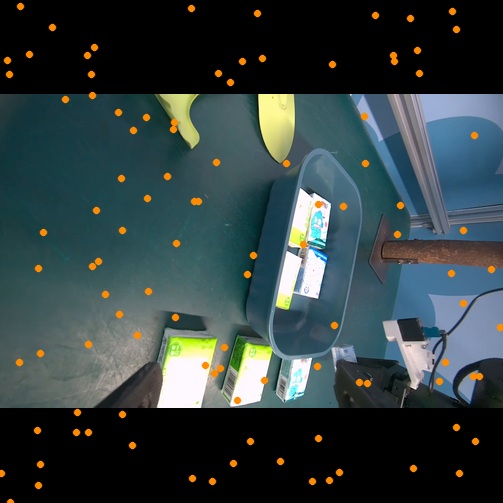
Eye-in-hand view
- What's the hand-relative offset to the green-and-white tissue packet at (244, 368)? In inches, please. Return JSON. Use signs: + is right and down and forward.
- {"right_in": -0.2, "down_in": 4.8, "forward_in": 3.0}
